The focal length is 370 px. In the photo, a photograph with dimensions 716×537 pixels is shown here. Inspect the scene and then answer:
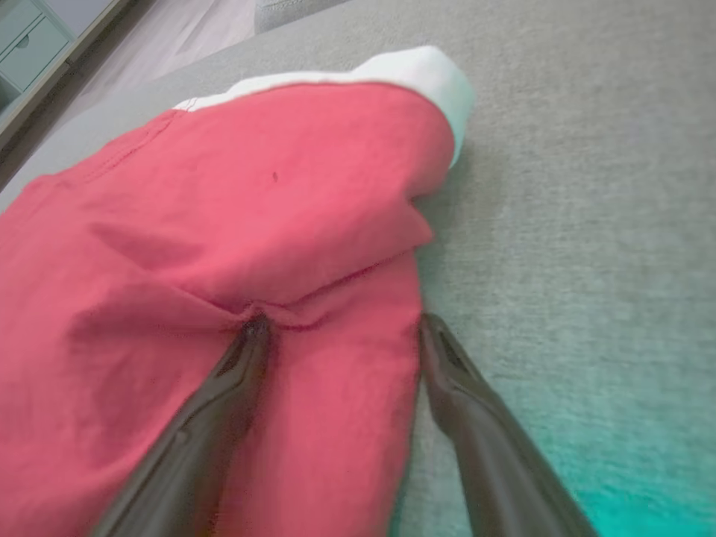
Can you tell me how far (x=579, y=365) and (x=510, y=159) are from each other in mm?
63

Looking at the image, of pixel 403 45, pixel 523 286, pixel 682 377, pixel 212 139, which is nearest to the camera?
pixel 682 377

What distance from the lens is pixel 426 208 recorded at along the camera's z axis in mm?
116

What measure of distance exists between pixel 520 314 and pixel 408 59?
0.258 ft

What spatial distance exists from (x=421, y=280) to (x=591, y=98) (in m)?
0.075

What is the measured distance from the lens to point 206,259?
90mm

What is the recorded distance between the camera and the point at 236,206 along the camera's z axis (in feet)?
0.330

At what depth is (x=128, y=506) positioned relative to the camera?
0.169 ft

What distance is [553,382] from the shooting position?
0.079m

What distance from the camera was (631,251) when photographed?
0.087 meters

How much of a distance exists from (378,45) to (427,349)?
0.161 m

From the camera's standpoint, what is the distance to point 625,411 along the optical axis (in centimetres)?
7.2

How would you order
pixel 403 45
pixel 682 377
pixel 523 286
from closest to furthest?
pixel 682 377 → pixel 523 286 → pixel 403 45

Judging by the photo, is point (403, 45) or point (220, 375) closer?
point (220, 375)

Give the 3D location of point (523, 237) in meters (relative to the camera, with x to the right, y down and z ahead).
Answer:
(0.043, -0.008, 0.099)

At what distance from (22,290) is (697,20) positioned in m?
0.212

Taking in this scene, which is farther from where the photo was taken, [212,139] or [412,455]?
[212,139]

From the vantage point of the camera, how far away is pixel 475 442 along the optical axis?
0.218 ft

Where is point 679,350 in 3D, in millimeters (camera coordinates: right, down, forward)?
(64, 16, 74)

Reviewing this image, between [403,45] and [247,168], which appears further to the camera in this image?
[403,45]

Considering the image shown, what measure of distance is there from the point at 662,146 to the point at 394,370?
0.292 feet

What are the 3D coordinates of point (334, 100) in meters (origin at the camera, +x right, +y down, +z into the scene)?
(-0.007, -0.049, 0.111)

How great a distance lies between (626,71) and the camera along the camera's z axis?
0.379 feet
